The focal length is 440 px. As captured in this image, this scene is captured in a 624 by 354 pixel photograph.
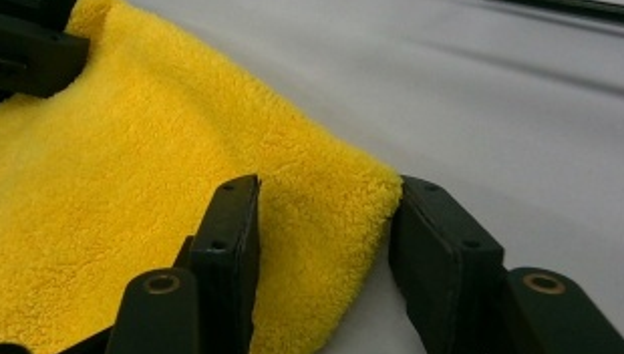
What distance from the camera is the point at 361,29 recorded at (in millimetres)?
150

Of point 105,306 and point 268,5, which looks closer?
point 105,306

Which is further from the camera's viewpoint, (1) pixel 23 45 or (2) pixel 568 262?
(1) pixel 23 45

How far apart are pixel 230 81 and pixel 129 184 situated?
0.04 metres

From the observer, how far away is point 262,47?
0.15m

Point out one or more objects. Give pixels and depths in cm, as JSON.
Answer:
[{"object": "cloth", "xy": [115, 192], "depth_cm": 10.4}]

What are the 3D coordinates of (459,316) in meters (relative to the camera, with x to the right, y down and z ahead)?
(0.024, 0.023, 0.071)

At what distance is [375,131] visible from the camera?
131mm

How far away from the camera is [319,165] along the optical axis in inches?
3.59

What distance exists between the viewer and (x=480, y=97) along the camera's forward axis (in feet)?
0.42

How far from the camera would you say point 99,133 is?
118 mm

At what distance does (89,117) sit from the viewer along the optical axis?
0.403 feet

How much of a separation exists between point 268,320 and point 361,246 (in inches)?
0.93

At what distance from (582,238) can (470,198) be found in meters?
0.03

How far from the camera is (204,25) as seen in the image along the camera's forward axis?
0.548 feet

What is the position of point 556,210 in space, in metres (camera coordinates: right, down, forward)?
(0.060, 0.008, 0.111)

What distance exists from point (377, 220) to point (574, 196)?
2.28 inches
